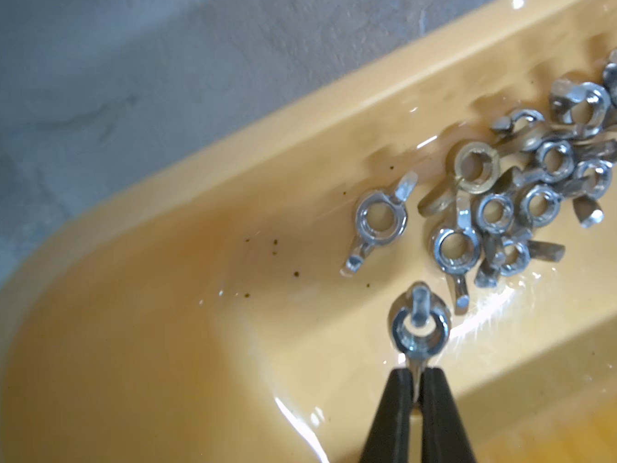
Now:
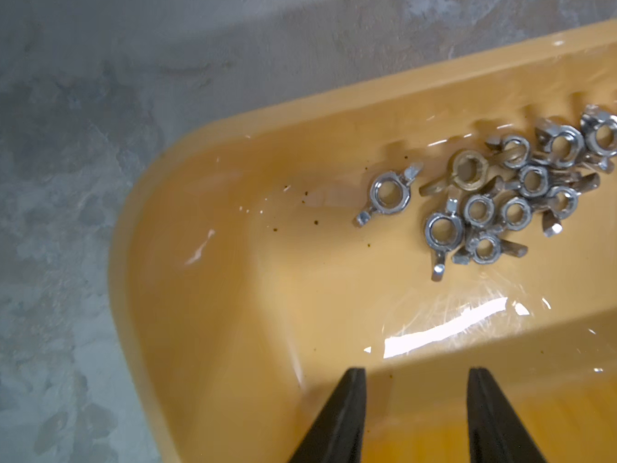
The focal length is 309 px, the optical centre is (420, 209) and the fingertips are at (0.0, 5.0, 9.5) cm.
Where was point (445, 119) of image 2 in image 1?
[435, 108]
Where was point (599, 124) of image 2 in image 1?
out of view
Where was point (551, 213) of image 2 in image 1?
[586, 197]
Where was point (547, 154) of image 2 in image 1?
[570, 127]
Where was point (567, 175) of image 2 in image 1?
[598, 146]
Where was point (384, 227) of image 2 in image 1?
[382, 261]
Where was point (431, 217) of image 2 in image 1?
[438, 235]
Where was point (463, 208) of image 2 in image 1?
[476, 214]
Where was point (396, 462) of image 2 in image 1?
out of view
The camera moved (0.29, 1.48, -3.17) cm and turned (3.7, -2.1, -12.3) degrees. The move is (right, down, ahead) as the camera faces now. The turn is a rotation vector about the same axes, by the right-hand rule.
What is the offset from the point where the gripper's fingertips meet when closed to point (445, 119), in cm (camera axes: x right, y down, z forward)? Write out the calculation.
Match in image 1: (435, 108)
Lens distortion: small, but non-square pixels can throw off triangulation
Depth ≈ 13.6 cm
Right of the camera ≈ 1.1 cm
Down from the camera ≈ -3.7 cm
From the fingertips = (right, down, depth) − fingertips = (1.1, -3.7, 13.6) − (0.0, 5.0, 9.5) = (1.1, -8.7, 4.1) cm
Between the fingers? no
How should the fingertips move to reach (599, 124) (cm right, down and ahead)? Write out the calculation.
Match in image 1: out of view, so can't triangulate
Depth ≈ 14.0 cm
Right of the camera ≈ 8.2 cm
Down from the camera ≈ -3.6 cm
From the fingertips = (right, down, depth) − fingertips = (8.2, -3.6, 14.0) − (0.0, 5.0, 9.5) = (8.2, -8.6, 4.5) cm
Between the fingers? no
